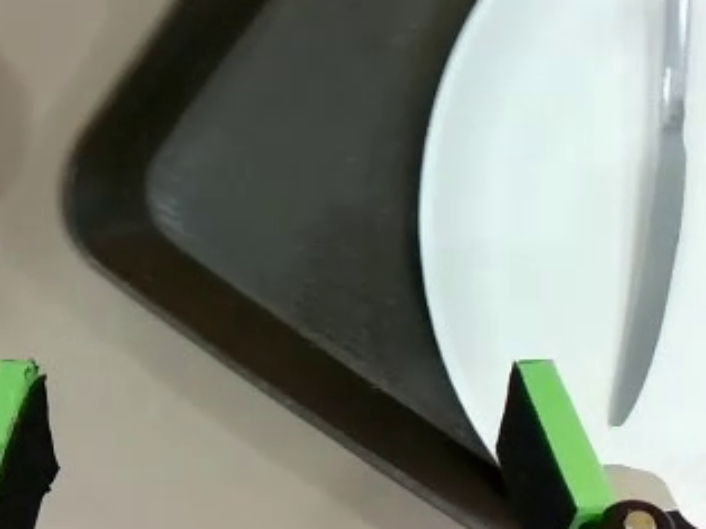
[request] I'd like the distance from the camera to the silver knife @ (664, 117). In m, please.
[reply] Roughly 0.269 meters from the viewpoint.
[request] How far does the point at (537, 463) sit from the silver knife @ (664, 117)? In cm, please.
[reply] Around 19.1 centimeters, point to point.
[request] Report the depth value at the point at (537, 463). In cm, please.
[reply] Around 11.7 centimeters.
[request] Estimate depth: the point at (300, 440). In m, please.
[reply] It's 0.280 meters away.
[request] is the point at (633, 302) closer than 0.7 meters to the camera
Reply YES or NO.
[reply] YES
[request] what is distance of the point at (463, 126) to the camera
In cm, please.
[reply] Looks like 25.4 centimeters.
